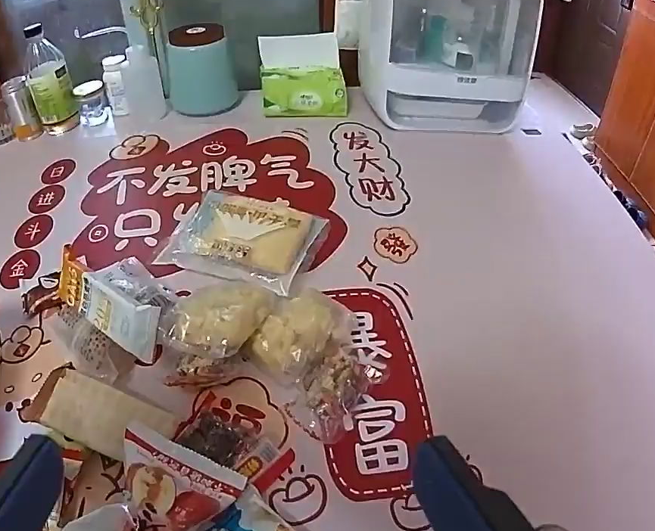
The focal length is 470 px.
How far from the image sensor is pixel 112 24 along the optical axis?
25.78 inches

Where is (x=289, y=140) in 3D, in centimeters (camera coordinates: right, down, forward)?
(-5.0, -18.1, 65.3)

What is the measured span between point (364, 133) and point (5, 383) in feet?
1.88

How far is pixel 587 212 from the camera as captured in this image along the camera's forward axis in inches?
23.47

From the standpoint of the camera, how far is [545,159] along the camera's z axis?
67.8cm

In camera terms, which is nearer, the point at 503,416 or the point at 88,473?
the point at 88,473

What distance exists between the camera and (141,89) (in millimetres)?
655

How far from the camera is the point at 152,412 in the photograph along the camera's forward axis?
13.19 inches

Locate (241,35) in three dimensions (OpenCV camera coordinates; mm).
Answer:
(-131, -405, 729)

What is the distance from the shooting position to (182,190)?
560 millimetres

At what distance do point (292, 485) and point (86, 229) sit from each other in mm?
386

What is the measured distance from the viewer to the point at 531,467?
0.34 metres

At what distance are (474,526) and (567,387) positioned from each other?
387 millimetres

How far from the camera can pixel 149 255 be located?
1.572 ft

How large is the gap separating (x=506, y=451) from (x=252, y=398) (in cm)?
22.6

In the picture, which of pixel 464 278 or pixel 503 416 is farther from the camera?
pixel 464 278

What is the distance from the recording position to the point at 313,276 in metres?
0.47

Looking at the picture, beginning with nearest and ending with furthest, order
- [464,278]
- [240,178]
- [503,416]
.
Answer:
1. [503,416]
2. [464,278]
3. [240,178]

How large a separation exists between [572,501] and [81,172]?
711mm

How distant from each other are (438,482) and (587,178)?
0.71 meters

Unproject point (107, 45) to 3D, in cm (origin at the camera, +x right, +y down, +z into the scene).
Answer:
(-35.6, -39.4, 67.1)

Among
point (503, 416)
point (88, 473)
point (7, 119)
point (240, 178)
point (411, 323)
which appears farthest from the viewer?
point (7, 119)

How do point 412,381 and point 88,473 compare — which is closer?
point 88,473
